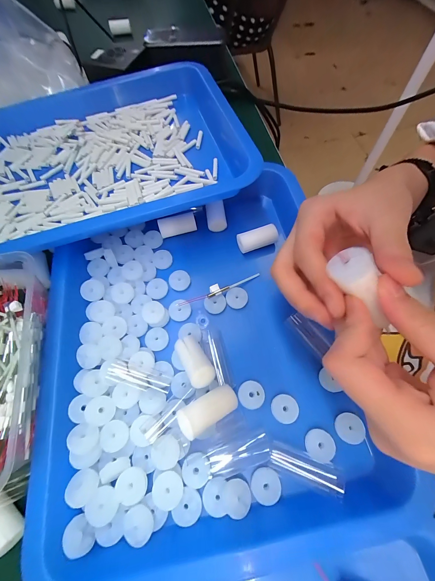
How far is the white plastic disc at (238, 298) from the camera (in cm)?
23.6
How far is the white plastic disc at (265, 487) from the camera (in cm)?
17.2
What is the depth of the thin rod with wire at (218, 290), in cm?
23.5
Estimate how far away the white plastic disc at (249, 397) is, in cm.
19.8
